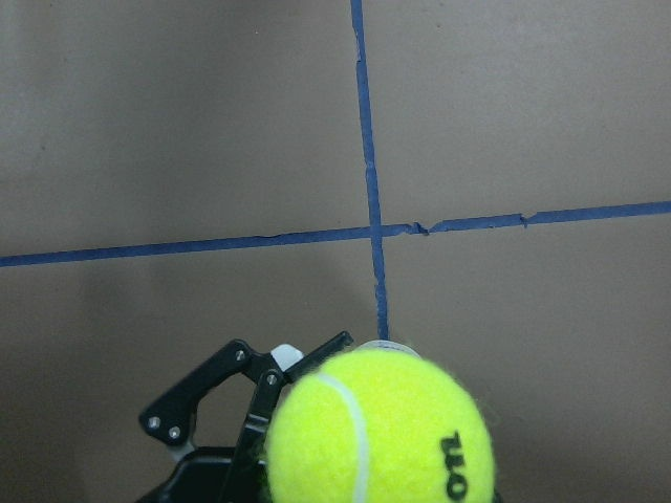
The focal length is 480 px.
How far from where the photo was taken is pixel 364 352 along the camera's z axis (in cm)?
16.8

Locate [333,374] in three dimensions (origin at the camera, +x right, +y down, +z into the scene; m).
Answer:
(-0.001, 0.041, 0.161)

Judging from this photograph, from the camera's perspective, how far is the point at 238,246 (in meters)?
0.447

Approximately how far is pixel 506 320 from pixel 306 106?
26.3 centimetres

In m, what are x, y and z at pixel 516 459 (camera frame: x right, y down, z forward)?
(0.149, 0.174, 0.401)

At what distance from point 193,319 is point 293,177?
0.159m

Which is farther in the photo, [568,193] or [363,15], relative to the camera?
[363,15]

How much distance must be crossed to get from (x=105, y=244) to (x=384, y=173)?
27.2 cm

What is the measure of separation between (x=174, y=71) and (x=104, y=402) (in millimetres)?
321

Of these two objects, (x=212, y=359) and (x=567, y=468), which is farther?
(x=567, y=468)

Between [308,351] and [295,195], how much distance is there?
142 mm

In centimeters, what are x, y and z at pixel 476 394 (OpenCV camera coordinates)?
(11.8, 12.3, 41.0)

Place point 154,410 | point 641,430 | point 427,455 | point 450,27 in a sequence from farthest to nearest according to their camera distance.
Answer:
1. point 450,27
2. point 641,430
3. point 154,410
4. point 427,455

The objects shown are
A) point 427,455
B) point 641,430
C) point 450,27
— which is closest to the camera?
point 427,455

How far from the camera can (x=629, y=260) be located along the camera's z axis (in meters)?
0.407

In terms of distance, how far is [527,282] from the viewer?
0.415 m

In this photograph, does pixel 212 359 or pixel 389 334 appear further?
pixel 389 334

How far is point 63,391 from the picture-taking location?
0.451 m

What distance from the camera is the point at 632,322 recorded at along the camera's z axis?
0.402 meters

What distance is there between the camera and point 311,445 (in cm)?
14.8

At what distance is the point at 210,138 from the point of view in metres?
0.461

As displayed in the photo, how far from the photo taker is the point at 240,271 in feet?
1.457

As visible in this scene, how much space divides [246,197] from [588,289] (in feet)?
1.017
